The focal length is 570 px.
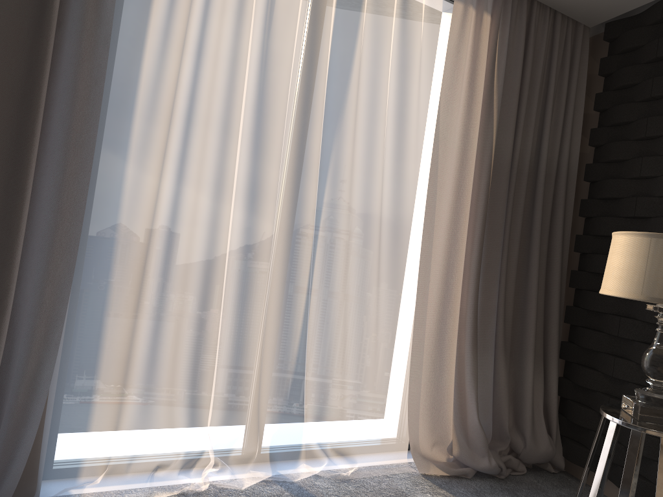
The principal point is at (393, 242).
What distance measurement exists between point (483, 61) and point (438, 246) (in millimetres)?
959

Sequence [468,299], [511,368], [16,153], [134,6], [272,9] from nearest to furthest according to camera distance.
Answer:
[16,153] < [134,6] < [272,9] < [468,299] < [511,368]

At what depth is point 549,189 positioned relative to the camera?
3.18m

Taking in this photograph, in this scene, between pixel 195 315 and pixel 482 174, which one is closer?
pixel 195 315

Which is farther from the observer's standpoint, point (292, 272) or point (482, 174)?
point (482, 174)

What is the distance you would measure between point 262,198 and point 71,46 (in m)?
0.83

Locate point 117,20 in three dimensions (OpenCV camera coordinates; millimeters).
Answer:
(-978, -788, 2016)

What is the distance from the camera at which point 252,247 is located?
2.32 metres

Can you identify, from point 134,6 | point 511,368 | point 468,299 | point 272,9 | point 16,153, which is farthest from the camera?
point 511,368

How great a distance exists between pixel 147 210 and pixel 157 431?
0.85 metres

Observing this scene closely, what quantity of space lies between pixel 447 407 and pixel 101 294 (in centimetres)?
163

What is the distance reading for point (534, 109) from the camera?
10.1 feet

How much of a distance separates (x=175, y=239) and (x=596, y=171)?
86.2 inches

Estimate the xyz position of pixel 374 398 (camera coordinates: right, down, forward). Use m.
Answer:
(-0.09, 0.74, 2.72)

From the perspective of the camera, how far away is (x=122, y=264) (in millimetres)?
2061

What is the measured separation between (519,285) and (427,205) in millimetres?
748

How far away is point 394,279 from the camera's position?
108 inches

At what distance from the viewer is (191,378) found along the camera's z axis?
7.36ft

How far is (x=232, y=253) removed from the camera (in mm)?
2354

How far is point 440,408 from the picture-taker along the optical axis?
281cm

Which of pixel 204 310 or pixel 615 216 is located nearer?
pixel 204 310

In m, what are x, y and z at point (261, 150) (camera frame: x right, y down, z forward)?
(-0.54, -0.38, 2.31)

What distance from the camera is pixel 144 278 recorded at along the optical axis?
2.15 m
